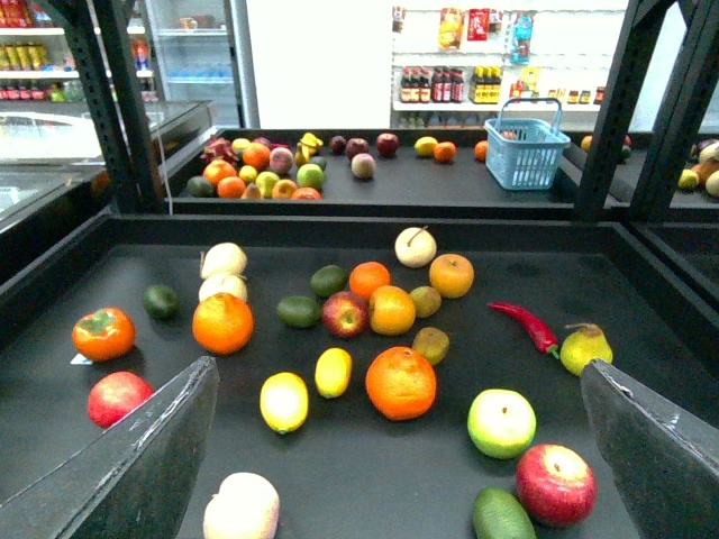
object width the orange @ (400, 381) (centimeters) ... 9.9
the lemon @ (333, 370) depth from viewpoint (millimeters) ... 642
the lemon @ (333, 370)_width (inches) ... 2.0
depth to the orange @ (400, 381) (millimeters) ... 588
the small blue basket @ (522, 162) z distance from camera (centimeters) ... 140.4
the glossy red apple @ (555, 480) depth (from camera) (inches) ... 18.7
